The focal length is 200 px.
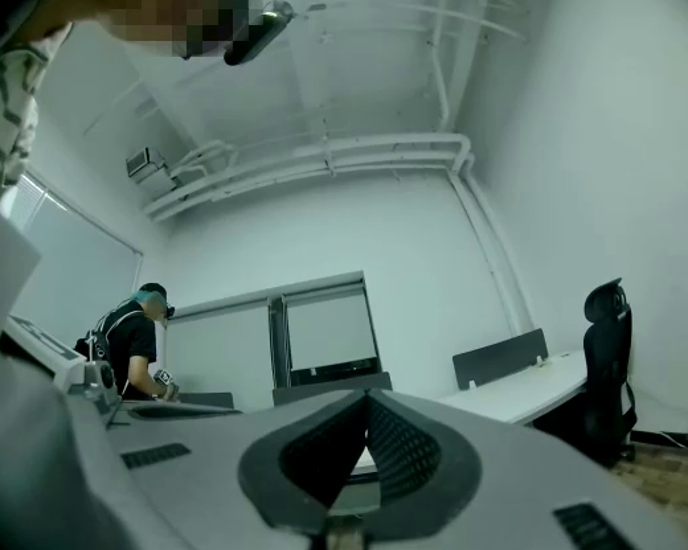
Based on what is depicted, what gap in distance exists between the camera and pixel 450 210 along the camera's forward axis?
1.709 metres

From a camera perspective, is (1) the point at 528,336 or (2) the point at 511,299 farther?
(2) the point at 511,299

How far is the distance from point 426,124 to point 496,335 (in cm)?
245.8

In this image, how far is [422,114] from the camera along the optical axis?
192.9 cm

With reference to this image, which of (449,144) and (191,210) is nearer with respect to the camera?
(449,144)

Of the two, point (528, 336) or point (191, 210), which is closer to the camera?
point (528, 336)

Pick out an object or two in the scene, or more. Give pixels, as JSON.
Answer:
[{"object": "black office chair", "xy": [606, 357]}]

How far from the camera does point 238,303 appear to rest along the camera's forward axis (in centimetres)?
169.3

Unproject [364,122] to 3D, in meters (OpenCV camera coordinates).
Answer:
(0.189, -1.755, 2.011)

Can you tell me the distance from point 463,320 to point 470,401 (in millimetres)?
626

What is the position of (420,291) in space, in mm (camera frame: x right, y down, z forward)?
(571, 120, 1428)

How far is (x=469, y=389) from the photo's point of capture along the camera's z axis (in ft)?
3.309

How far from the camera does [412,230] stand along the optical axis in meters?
1.656

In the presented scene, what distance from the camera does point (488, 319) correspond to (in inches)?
50.01

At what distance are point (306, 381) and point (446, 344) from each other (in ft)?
3.614

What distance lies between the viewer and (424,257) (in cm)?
154.1

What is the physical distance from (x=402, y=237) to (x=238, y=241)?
4.951 feet

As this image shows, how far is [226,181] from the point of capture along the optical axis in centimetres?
180.8
